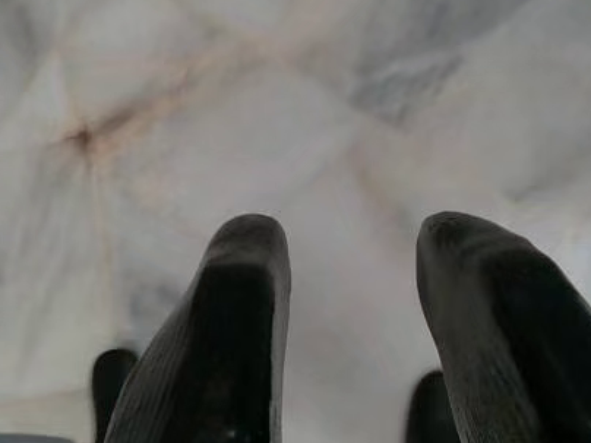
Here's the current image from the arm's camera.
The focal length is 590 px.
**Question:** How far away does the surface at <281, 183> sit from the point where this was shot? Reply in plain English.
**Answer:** I'd say 70.9 cm.

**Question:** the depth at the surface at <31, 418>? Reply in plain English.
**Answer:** Looks like 71.3 cm.

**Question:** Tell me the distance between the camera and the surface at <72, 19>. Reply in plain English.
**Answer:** Maybe 81.9 cm.

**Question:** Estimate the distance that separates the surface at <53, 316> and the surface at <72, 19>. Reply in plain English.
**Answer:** My estimate is 41.5 cm.

